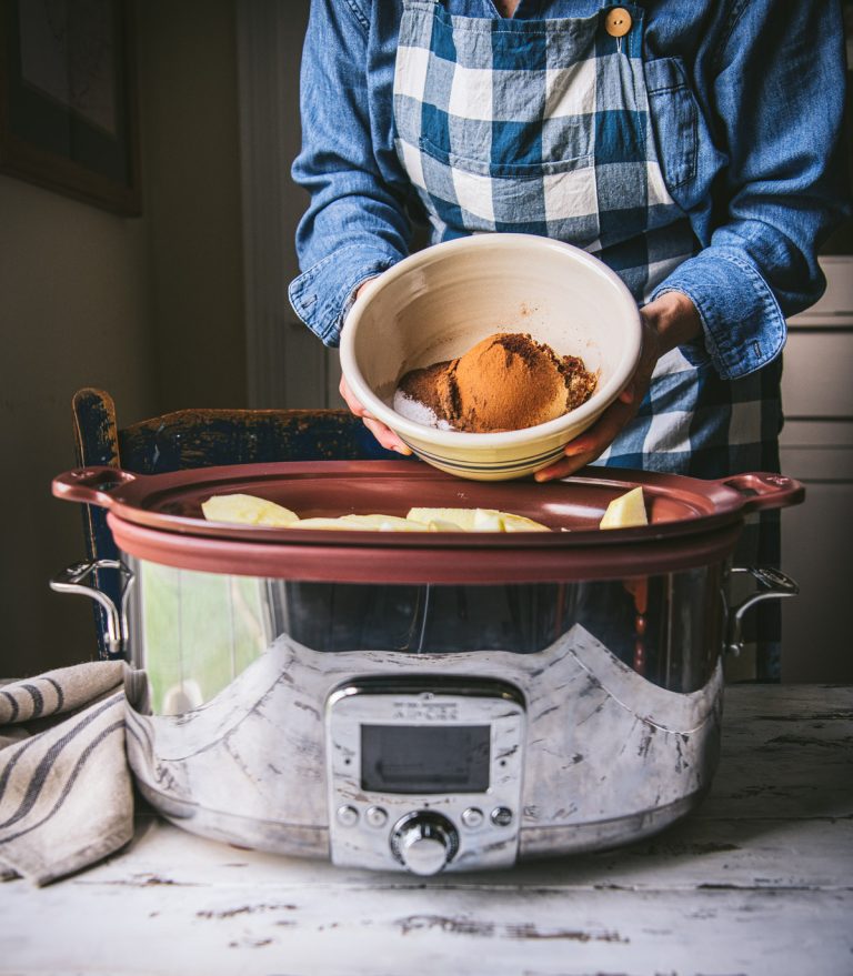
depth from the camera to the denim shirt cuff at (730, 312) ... 109.0 centimetres
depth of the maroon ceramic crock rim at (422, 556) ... 70.7 centimetres
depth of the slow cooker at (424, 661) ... 72.4 centimetres
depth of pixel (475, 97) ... 117.7 centimetres
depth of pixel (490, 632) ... 72.1 centimetres
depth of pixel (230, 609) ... 73.4 centimetres
